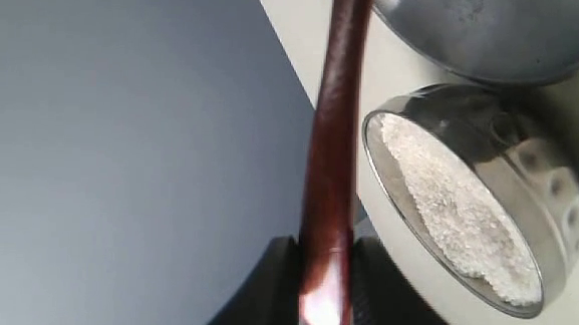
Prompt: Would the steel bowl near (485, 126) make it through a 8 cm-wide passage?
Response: Nope

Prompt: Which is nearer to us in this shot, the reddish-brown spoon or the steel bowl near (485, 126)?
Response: The reddish-brown spoon

